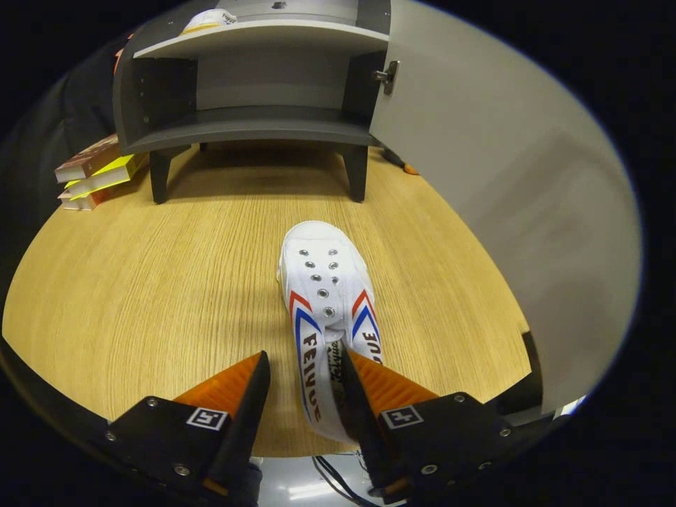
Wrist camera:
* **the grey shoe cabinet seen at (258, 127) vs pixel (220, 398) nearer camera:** pixel (220, 398)
